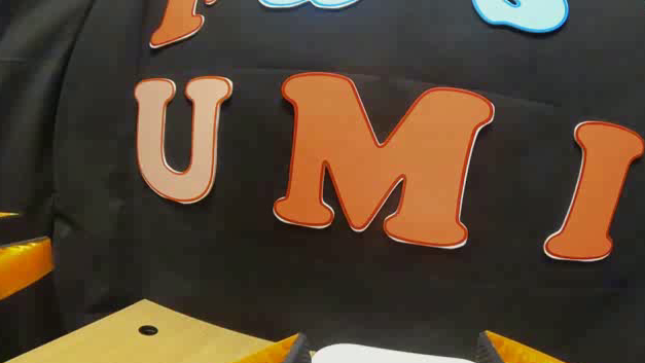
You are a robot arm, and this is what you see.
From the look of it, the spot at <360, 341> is 0.655m from the camera.
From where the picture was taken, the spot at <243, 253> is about 0.695m away.
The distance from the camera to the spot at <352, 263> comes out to 0.622m.
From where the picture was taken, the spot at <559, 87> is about 0.472m away.
